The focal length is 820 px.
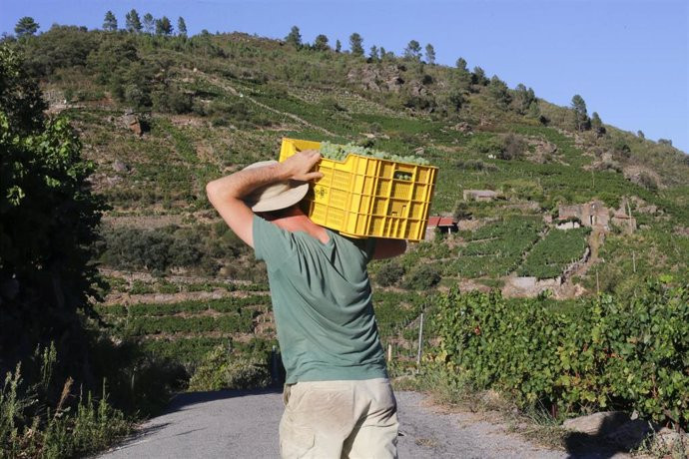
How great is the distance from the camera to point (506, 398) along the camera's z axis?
9.56 metres

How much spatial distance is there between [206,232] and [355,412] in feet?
147

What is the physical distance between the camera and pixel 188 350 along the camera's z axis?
85.7 ft

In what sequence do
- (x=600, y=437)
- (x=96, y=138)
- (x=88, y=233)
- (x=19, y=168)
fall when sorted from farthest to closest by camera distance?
(x=96, y=138) > (x=88, y=233) > (x=19, y=168) > (x=600, y=437)

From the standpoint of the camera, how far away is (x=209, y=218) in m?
50.3

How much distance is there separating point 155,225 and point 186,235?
4.07 metres

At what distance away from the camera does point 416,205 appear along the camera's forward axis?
3598 millimetres

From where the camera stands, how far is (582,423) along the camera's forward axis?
25.9 feet

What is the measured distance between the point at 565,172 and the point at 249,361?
55826 millimetres

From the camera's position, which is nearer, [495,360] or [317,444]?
[317,444]

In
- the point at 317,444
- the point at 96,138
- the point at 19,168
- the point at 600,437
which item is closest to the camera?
the point at 317,444

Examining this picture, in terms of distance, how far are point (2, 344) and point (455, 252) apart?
3983 cm

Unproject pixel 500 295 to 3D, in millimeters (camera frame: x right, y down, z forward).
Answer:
(2142, 910, 11195)

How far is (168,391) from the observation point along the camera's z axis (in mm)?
12945

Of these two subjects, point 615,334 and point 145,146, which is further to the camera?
point 145,146

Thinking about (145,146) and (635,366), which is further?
(145,146)

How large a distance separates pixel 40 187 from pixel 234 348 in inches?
672

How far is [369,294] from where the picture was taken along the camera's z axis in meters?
3.42

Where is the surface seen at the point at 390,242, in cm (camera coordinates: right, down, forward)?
(21, 6, 374)

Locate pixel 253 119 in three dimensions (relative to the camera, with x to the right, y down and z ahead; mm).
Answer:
(-8165, -9860, 73000)

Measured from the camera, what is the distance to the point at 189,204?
172 feet

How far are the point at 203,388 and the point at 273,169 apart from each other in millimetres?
13306

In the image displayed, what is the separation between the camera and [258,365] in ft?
60.3
